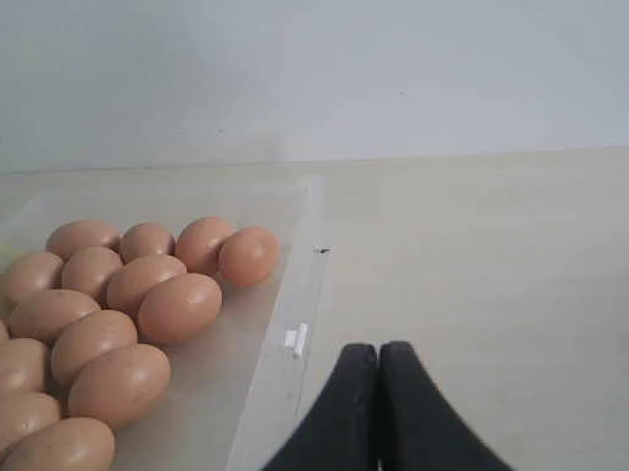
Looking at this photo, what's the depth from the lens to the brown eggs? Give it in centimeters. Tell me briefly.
Somewhere near 38 cm.

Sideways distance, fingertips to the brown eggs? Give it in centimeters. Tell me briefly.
17 cm left.

